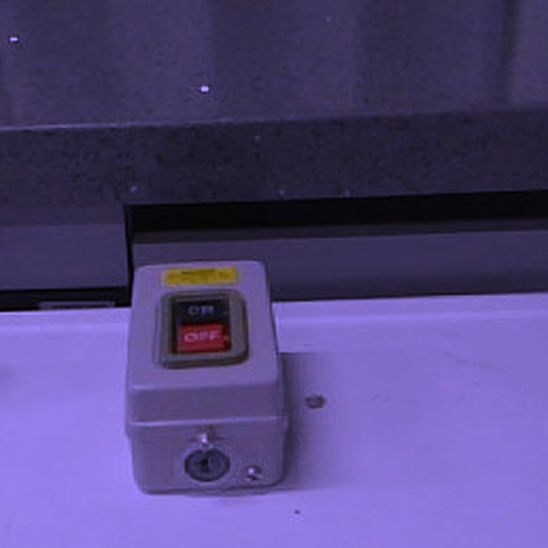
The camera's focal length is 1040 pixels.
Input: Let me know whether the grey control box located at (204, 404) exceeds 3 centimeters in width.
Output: Yes.
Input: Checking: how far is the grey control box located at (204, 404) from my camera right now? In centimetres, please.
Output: ~37.1 centimeters.
